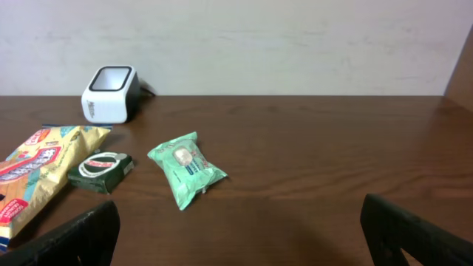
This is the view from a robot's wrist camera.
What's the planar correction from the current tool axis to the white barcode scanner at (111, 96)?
Left by 24.0 centimeters; down by 5.7 centimeters
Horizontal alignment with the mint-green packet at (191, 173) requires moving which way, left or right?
Left
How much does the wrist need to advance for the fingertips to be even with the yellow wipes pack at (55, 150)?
23.5 centimeters
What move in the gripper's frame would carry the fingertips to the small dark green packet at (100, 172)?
Left by 18.2 centimeters; down by 11.2 centimeters; forward by 19.7 centimeters
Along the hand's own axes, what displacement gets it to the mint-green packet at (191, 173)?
Left by 5.8 centimeters; down by 10.8 centimeters; forward by 19.1 centimeters
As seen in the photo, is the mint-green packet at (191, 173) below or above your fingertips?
Above
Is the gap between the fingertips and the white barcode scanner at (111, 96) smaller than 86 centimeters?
Yes
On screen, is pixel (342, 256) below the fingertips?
Yes
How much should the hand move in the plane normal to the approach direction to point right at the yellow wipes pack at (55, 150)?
Left by 26.7 centimeters; down by 9.9 centimeters
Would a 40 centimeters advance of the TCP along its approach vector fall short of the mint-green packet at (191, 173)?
No
